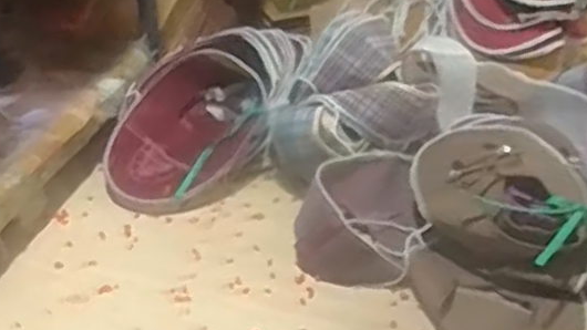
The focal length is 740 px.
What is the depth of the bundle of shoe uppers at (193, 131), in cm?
93.9
